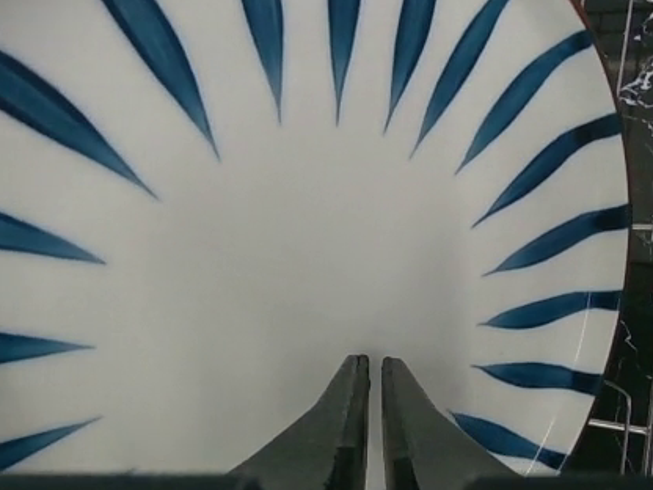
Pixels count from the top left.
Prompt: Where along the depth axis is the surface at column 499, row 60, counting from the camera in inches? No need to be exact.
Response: around 6 in

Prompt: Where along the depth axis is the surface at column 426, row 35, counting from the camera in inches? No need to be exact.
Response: around 6 in

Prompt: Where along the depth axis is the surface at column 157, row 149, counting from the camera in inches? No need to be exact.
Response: around 5 in

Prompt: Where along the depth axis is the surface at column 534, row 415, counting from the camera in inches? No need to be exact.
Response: around 7 in

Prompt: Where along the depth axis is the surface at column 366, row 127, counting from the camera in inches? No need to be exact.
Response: around 6 in

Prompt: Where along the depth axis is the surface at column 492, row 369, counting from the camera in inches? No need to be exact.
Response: around 7 in

